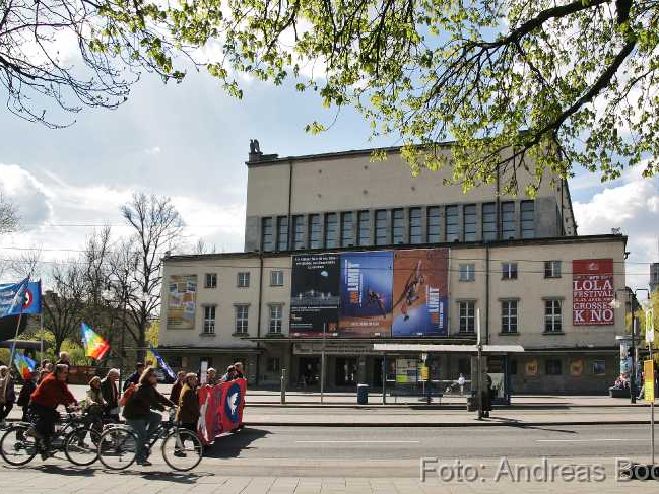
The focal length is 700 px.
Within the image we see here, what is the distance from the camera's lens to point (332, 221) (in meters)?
59.6

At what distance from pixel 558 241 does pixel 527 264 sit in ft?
8.39

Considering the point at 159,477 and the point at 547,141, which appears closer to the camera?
the point at 159,477

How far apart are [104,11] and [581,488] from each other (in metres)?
9.21

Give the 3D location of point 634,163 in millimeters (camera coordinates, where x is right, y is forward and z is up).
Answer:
(6434, 14769, 1759)

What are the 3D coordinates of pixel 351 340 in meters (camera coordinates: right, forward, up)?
(1.61, 50.18, -6.74)

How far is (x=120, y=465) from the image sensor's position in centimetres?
1230

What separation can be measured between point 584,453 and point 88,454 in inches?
402

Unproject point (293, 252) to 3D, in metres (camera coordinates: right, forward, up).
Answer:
(-2.80, 54.78, -0.40)

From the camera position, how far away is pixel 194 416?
15.0m

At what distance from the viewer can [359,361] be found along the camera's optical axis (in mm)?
50219

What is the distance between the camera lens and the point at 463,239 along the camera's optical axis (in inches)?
2144

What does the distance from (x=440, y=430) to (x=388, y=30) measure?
1277cm

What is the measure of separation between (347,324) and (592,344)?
16.7 metres

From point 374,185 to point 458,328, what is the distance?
15511 millimetres

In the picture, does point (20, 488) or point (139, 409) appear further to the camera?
point (139, 409)

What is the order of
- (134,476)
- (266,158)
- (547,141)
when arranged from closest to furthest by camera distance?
1. (134,476)
2. (547,141)
3. (266,158)

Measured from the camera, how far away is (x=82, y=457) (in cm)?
1278

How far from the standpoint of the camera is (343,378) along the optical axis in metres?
51.5

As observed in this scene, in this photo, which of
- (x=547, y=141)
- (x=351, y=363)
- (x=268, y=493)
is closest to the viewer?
(x=268, y=493)

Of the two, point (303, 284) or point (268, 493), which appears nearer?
point (268, 493)

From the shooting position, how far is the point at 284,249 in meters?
60.6

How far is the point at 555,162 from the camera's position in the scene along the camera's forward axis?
48.5 feet
